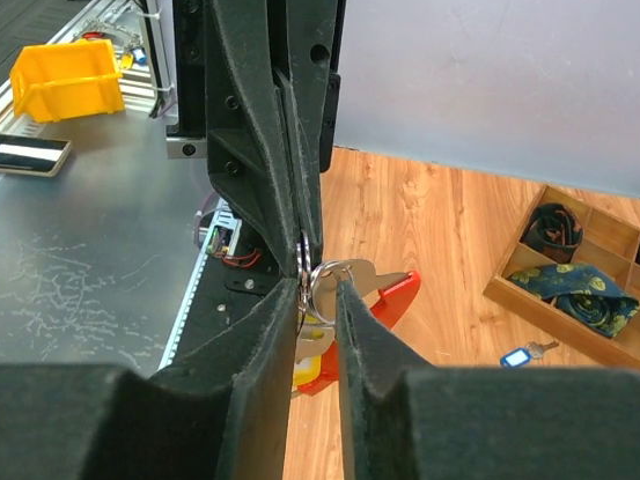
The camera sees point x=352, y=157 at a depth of 84 centimeters.
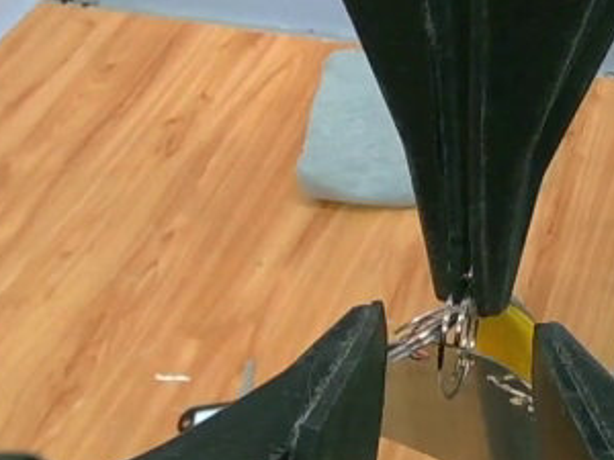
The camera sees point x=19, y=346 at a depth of 64 centimeters.
